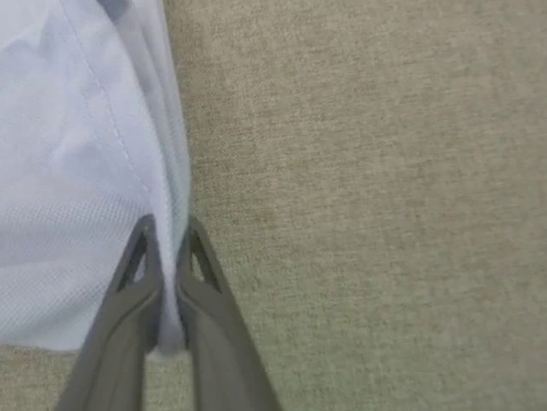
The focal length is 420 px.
Query: Estimate how far from the lens the surface at column 324, row 410 is.
Result: 133 mm
Query: More than 300 mm between the camera and the surface at column 300, row 60? Yes or no?
Result: no
Query: Is the separation between the surface at column 376, row 41 and the camera under 80 mm? Yes or no?
Result: no
Query: Q: distance between the surface at column 271, row 211 and the surface at column 324, row 410?
Result: 60 mm
Query: How far are the surface at column 300, row 60 and the surface at column 236, row 121 from each other?
Result: 32 mm
Query: What distance is there between the surface at column 395, row 363 and the surface at column 376, row 41?
Result: 106 mm
Query: The surface at column 436, row 378 is how far from the camera?
Result: 139 mm
